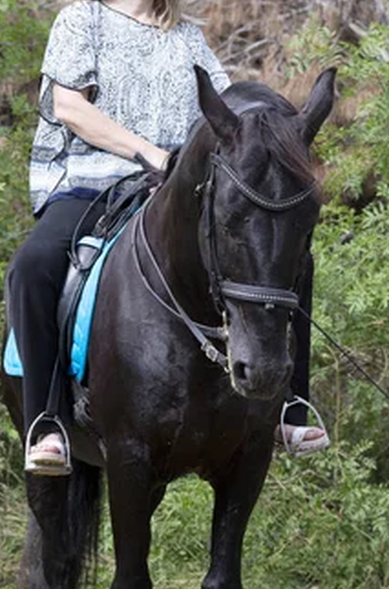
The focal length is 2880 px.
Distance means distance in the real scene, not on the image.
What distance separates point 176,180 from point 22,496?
7217 mm

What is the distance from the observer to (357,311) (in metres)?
12.2

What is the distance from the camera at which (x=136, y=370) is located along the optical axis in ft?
29.0

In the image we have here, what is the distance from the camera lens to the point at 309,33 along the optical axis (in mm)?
13464

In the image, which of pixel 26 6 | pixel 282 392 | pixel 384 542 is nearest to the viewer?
pixel 282 392

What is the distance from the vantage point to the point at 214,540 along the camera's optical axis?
9.26 m

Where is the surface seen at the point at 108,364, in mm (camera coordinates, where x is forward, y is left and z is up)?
(9079, 271, -222)

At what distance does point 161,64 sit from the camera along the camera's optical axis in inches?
405

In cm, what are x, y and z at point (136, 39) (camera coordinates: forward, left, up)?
(1028, 21, 91)

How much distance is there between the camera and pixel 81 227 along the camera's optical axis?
32.8 feet

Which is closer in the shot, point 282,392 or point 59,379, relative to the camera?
point 282,392

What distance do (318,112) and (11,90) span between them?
33.6 ft

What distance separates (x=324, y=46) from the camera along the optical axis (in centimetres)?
1307

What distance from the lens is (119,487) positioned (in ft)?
29.3

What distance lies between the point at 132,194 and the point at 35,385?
74 centimetres

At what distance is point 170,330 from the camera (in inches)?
345

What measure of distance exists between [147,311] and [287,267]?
1229 mm

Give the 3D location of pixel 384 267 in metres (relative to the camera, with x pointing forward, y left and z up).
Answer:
(12.20, -0.80, 0.11)

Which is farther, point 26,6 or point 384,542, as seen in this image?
point 26,6

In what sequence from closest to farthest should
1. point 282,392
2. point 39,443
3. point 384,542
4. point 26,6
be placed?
point 282,392
point 39,443
point 384,542
point 26,6

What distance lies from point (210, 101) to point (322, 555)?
15.2ft

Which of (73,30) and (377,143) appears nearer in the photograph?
(73,30)

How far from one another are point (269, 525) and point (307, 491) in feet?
1.56
